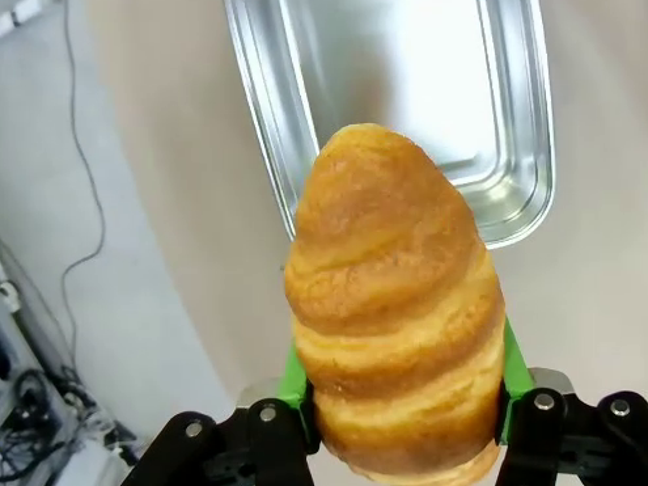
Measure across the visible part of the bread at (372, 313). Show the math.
Physical size ≈ 5.0 cm
Edge pixels: (294, 327), (500, 292)
Size in pixels = √((500 − 294)² + (327 − 292)²) = 209 px
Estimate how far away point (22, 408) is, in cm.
129.5
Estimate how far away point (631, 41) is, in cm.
23.1
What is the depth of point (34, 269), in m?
1.351
